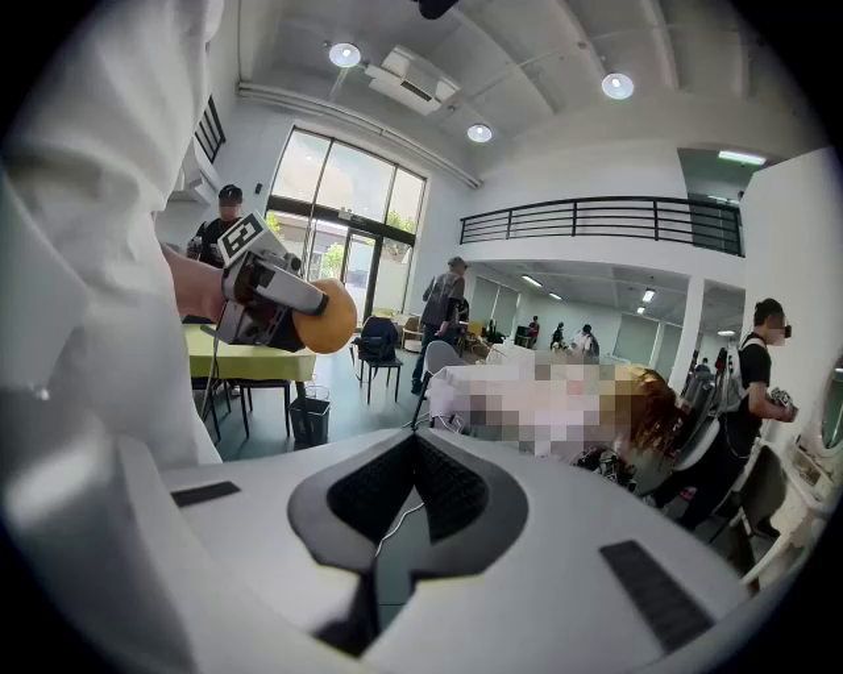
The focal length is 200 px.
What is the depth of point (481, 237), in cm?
499.4
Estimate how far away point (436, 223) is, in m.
5.121
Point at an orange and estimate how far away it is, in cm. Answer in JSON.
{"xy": [326, 319], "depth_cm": 18.2}
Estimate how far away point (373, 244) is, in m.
4.604
